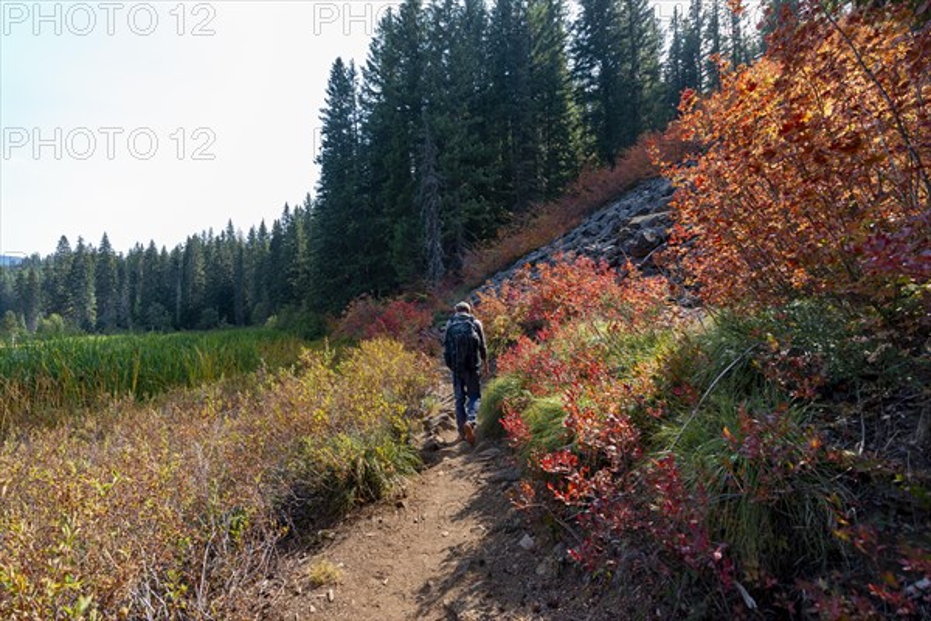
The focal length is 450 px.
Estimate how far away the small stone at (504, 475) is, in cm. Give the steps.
Edge pixels: (489, 476), (520, 474)
Actual size ≈ 32.0 cm
Size in pixels = √((520 - 489)² + (476 - 474)²) = 31 px
Distance = focal length · actual size / size in pixels = 450 · 32.0 / 31 = 464.5 cm
